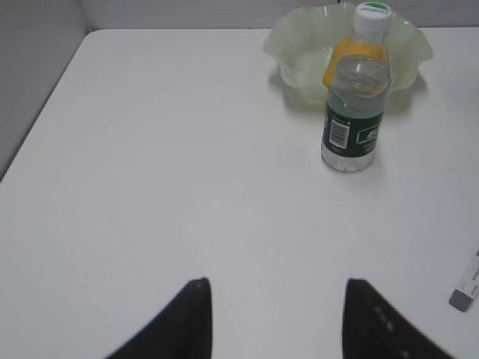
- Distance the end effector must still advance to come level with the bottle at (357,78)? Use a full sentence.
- The gripper's remaining advance to be level with the bottle at (357,78) is 30.7 cm.
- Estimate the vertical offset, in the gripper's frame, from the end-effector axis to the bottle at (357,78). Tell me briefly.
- Shift 3.4 cm up.
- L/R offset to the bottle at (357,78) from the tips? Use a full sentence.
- Taken left-right from the claw, the bottle at (357,78) is located 7.8 cm right.
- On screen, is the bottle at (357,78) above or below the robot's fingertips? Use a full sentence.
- The bottle at (357,78) appears above the robot's fingertips in the image.
